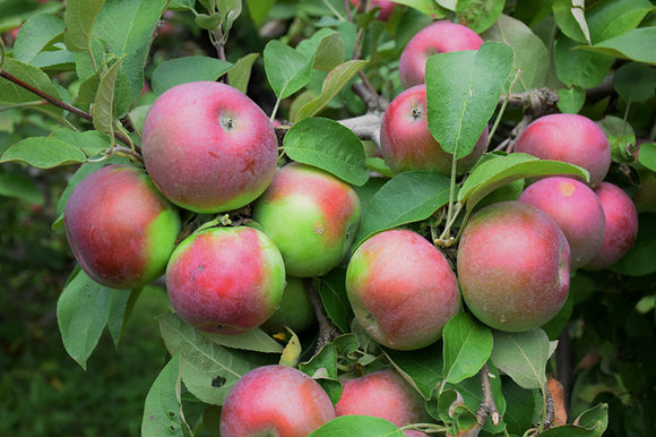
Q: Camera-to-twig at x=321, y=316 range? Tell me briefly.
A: Estimated at 54.9 centimeters.
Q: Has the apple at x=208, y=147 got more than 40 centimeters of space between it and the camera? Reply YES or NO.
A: YES
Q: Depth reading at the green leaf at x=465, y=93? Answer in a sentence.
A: That's 52.6 centimeters.
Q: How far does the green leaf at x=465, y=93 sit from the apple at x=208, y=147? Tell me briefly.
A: roughly 15.4 centimeters
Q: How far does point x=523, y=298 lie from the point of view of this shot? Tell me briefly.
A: About 48.8 centimeters from the camera.
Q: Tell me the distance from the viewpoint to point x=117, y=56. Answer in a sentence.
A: I'd estimate 53.5 centimeters.
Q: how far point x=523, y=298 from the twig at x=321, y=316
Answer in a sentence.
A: The distance is about 12.7 centimeters.
